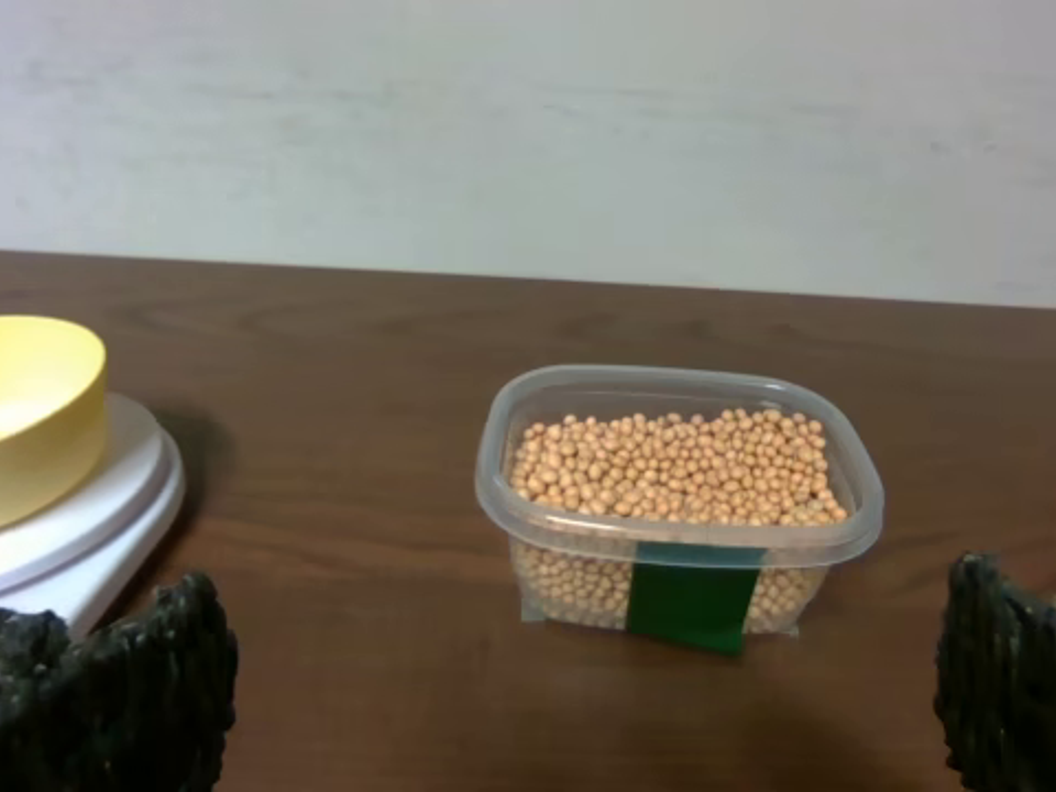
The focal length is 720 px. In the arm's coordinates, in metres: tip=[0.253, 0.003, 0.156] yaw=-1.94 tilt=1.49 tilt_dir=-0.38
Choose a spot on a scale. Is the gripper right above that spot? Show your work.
Scale: pixel (58, 562)
Going straight down, the gripper lands: below the picture
Gap right in the picture: about -0.199 m
Gap up in the picture: about 0.145 m
Picture right, in the arm's axes = (cos(yaw), sin(yaw)) = (cos(-1.94), sin(-1.94)) = (-0.361, -0.933)
Picture up, in the arm's axes = (-sin(yaw), cos(yaw)) = (0.933, -0.361)
Move = gap right * picture right + gap up * picture up = -0.199 * (-0.361, -0.933) + 0.145 * (0.933, -0.361) = (0.207, 0.133) m
New position = tip + move = (0.253, 0.003) + (0.207, 0.133) = (0.460, 0.136) m
Distance to move = sqrt(0.207^2 + 0.133^2) = 0.246 m
Lined up (within 0.02 m)? 0.246 >= 0.02, so no
